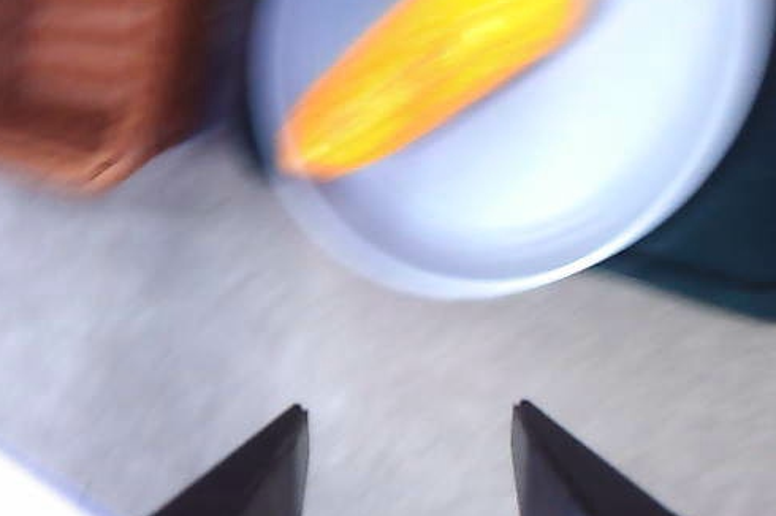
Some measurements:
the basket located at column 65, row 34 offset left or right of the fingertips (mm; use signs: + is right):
-201
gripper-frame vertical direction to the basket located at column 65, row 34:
up
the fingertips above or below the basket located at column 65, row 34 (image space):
below
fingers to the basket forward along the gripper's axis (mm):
335
